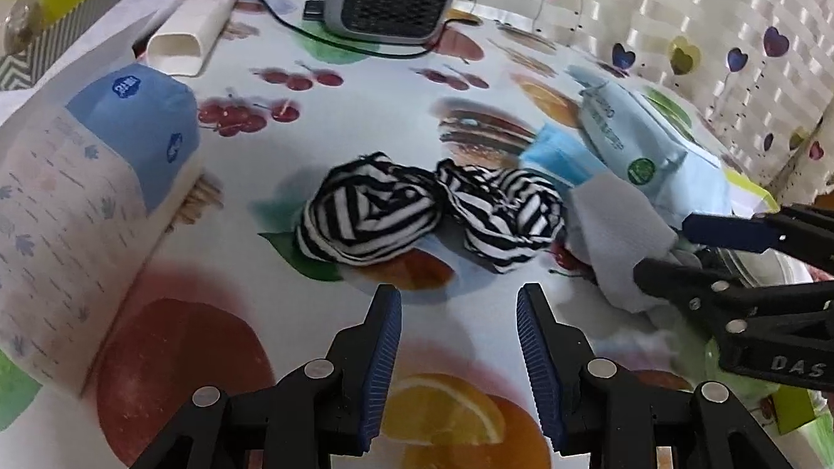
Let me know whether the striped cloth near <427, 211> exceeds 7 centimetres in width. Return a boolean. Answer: false
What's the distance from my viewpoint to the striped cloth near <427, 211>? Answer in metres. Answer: ~0.195 metres
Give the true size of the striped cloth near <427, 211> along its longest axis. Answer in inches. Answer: ~2.9 inches
